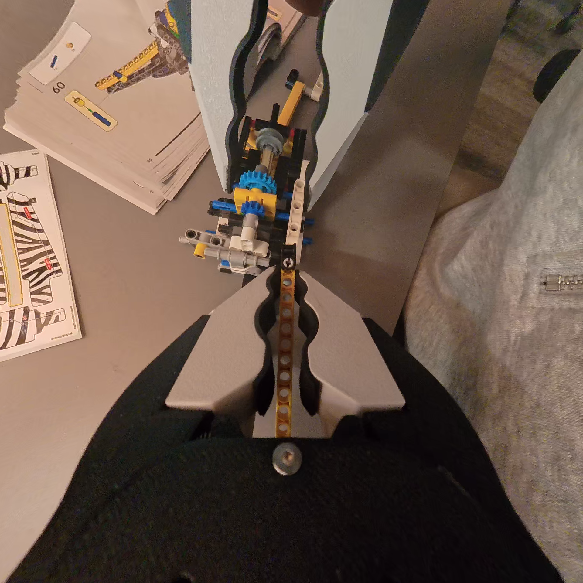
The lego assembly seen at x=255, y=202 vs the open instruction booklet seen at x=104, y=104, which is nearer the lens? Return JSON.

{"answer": "lego assembly"}

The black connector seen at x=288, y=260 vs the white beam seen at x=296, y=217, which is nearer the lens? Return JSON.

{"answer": "black connector"}

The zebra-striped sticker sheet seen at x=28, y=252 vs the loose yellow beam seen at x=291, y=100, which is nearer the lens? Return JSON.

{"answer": "zebra-striped sticker sheet"}

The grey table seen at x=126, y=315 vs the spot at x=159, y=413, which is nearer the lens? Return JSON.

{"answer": "spot at x=159, y=413"}

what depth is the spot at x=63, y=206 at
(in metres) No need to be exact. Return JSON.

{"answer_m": 0.18}

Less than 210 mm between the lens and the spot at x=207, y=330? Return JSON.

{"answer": true}

